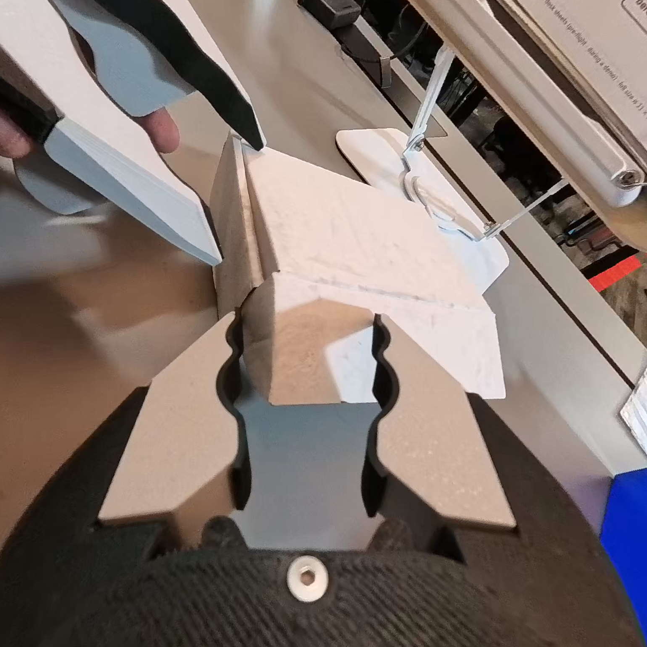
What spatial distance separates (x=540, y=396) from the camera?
327 millimetres

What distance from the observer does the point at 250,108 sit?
0.554 feet

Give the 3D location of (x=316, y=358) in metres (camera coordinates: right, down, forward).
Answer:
(-0.003, 0.014, 0.134)

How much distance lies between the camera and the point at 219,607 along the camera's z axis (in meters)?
0.04

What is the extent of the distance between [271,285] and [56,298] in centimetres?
10.2

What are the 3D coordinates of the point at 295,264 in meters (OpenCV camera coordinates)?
(-0.012, -0.024, 0.144)

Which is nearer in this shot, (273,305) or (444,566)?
(444,566)

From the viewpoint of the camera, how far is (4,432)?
0.383 ft

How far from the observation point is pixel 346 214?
194 mm

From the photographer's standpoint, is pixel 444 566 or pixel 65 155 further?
pixel 65 155

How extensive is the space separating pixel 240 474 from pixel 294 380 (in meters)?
0.06

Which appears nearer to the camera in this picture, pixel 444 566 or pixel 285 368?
pixel 444 566

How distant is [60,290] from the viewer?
0.498ft

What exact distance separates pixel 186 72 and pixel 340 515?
0.22 m

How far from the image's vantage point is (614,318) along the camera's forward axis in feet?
1.82

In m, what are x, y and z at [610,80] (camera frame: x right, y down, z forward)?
(0.180, -0.153, 0.233)

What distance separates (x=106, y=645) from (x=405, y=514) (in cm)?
5.2

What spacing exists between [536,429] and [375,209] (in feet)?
0.77

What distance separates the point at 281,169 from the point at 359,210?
50 millimetres

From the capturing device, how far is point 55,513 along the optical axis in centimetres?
5.8

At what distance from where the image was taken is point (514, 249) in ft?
1.58
